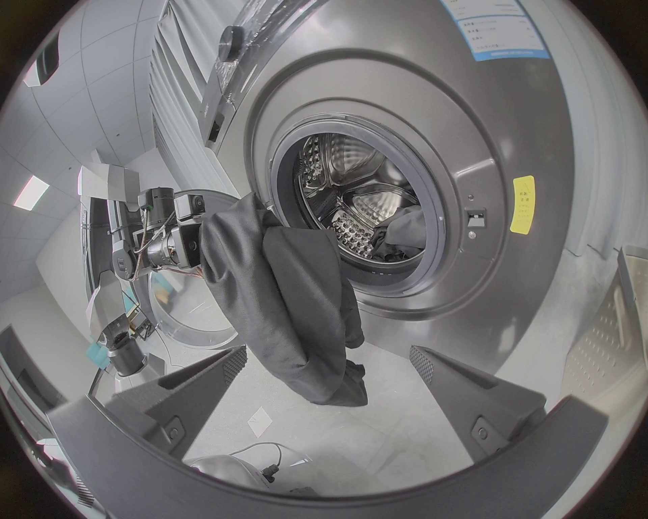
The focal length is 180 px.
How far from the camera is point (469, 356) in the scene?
26.3 cm

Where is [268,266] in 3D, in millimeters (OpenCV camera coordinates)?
(-59, 7, 179)

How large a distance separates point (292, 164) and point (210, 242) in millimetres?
210

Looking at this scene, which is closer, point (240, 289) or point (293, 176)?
point (240, 289)

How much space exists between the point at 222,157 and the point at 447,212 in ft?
1.545

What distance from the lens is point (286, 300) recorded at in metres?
0.180

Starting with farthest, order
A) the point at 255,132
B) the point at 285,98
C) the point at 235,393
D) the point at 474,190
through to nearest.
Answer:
the point at 235,393 → the point at 255,132 → the point at 285,98 → the point at 474,190

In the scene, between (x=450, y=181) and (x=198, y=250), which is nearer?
(x=450, y=181)

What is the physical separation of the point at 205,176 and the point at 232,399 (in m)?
1.776

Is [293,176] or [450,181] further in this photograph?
[293,176]

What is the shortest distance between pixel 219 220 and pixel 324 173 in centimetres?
47.2

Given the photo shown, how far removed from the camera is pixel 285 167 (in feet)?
0.921

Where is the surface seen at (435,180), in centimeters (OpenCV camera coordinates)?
(10.9, -7.7, 14.6)

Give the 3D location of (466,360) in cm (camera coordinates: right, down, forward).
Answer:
(30.0, 21.4, 27.5)

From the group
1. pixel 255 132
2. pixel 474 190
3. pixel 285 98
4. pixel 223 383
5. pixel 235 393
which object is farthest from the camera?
pixel 235 393

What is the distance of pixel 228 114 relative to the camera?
0.234m

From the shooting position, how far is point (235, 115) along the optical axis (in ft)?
0.754

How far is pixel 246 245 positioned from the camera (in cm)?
16.9

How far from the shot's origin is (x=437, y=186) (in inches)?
5.83

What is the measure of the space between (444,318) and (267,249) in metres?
0.290

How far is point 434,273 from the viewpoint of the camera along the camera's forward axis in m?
0.218

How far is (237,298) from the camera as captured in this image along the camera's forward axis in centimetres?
17.3

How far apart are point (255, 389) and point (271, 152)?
2.682 ft
